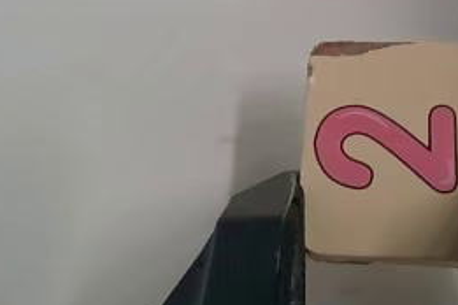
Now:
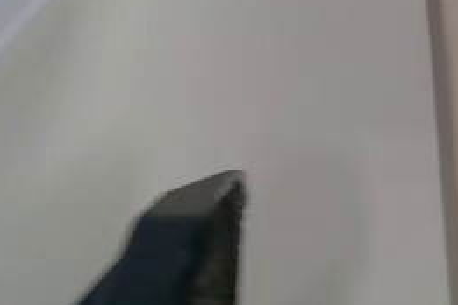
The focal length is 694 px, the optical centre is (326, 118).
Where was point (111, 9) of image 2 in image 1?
out of view
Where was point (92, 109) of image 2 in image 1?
out of view
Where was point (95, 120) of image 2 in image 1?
out of view
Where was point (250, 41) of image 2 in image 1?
out of view
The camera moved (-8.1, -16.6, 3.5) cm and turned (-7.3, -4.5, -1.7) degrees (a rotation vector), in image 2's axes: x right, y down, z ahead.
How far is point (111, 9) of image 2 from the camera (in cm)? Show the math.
Match in image 1: out of view, so can't triangulate
Estimated depth ≈ 17.6 cm
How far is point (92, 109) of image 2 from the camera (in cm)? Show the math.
Match in image 1: out of view, so can't triangulate
Estimated depth ≈ 16.5 cm
